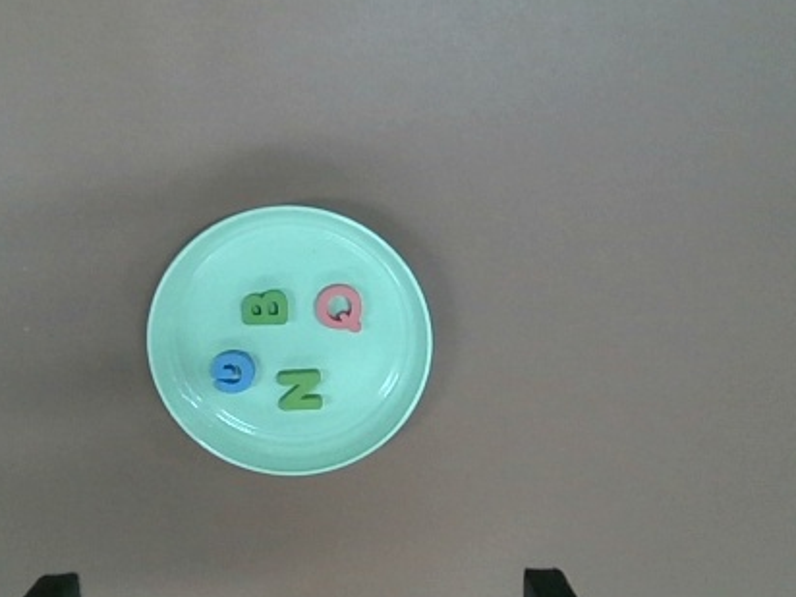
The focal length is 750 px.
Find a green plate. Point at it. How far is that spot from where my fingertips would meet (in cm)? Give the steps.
Where the fingertips would meet: at (302, 584), depth ≈ 16.4 cm
Green plate: at (290, 337), depth ≈ 54.3 cm
Forward = object depth - fingertip depth = 54.3 - 16.4 = 37.9 cm
Right of the fingertips ≈ -3.4 cm
Down from the fingertips ≈ -4.2 cm
Total distance = sqrt(forward^2 + right^2 + down^2) = sqrt(37.9^2 + (-3.4)^2 + (-4.2)^2) = 38.3 cm
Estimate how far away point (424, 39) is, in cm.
49.0
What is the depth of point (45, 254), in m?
0.527
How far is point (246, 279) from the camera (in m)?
0.529
